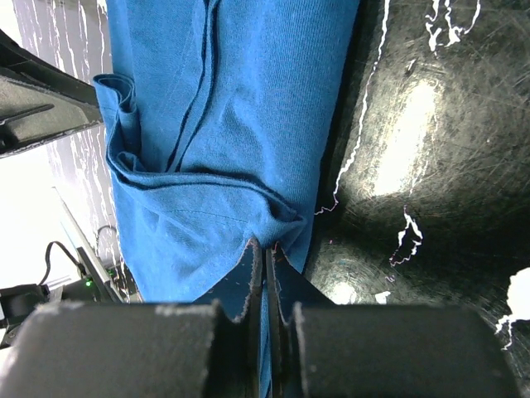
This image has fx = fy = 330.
How far off is the blue cloth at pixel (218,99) from the hand's fingertips in centimetres? Answer in a sentence.
The straight-line distance between the gripper tips and the blue cloth is 7.3 cm.
